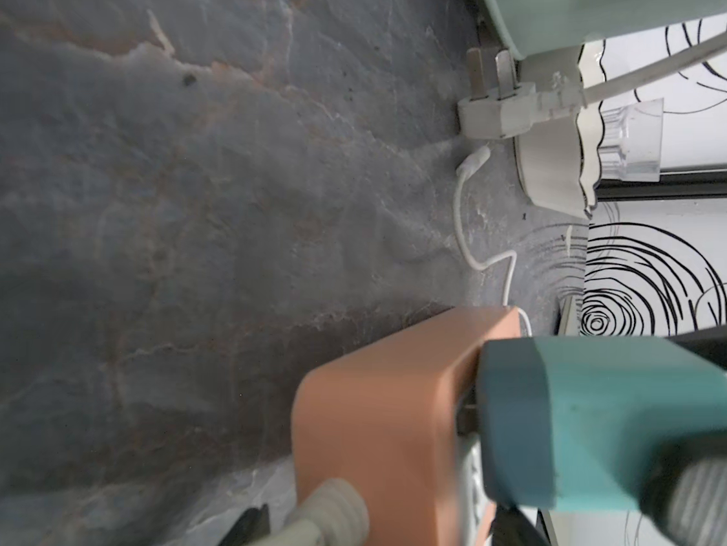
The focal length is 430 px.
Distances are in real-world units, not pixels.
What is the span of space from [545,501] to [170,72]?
0.109 meters

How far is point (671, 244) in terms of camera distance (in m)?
0.680

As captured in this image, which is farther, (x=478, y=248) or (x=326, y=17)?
(x=478, y=248)

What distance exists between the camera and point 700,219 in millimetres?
668

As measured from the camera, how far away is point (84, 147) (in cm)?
7.8

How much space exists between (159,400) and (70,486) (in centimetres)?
2.0

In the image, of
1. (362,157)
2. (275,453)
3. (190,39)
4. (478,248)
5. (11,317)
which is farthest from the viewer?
(478,248)

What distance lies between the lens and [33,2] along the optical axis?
7.1 cm

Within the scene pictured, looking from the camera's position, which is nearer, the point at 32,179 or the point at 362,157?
the point at 32,179

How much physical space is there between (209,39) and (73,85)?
0.105 feet

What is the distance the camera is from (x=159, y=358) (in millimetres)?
91

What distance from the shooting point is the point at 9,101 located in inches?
2.73

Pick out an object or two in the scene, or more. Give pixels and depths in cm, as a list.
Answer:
- strip (380, 458): 8.4 cm
- charger (601, 416): 7.8 cm

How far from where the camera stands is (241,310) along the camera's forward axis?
0.355 ft

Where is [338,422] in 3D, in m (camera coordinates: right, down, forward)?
(-0.005, 0.028, 0.087)

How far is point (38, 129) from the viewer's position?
7.3 cm

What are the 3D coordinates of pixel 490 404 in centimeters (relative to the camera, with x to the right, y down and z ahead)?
(2.5, 2.4, 8.4)

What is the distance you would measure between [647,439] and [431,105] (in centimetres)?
15.3
